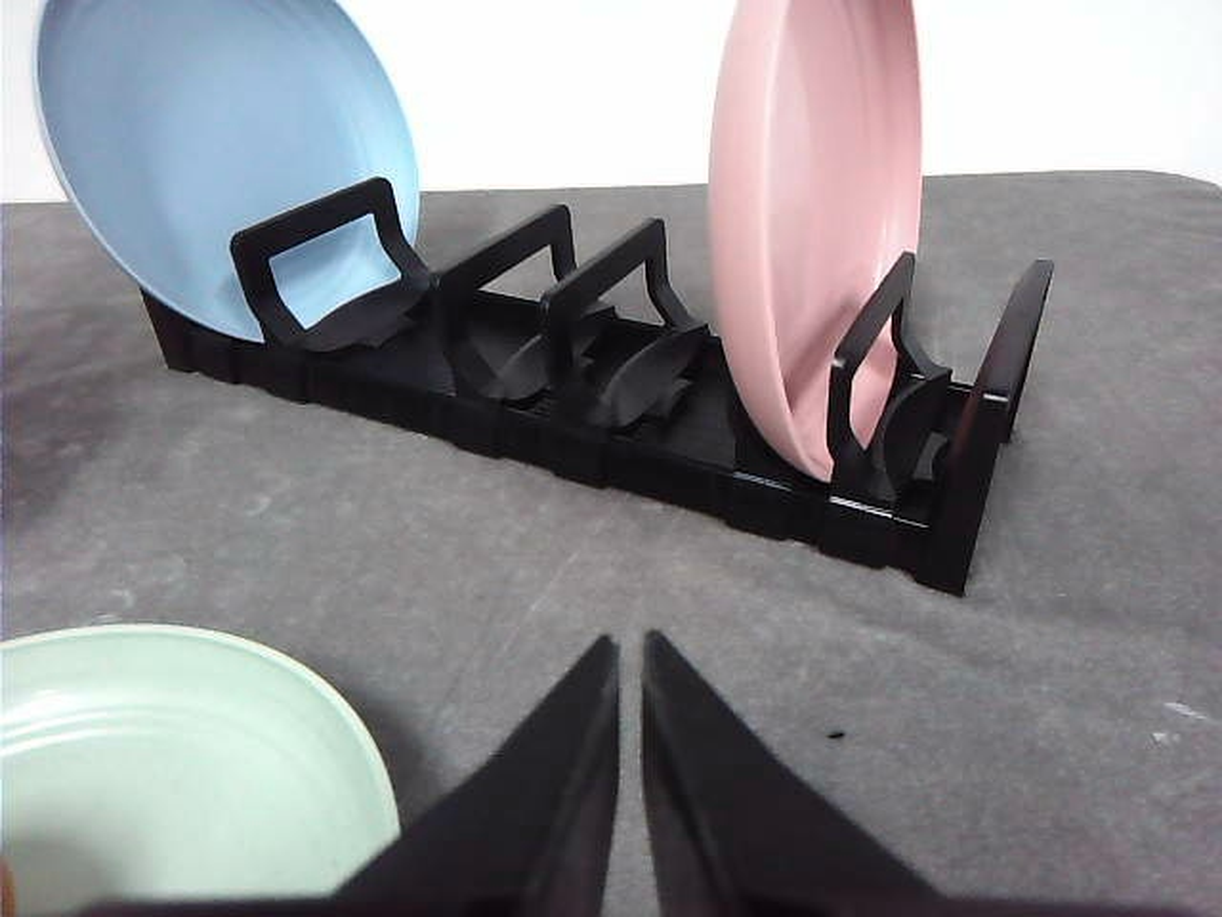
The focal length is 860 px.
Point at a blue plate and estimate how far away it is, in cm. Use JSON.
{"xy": [201, 165], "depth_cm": 42.3}
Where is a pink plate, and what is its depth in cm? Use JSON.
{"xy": [812, 213], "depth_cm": 34.8}
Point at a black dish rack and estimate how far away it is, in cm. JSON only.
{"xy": [631, 411], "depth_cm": 36.8}
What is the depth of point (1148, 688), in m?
0.262
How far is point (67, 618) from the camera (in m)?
0.299
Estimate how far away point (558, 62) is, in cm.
64.6
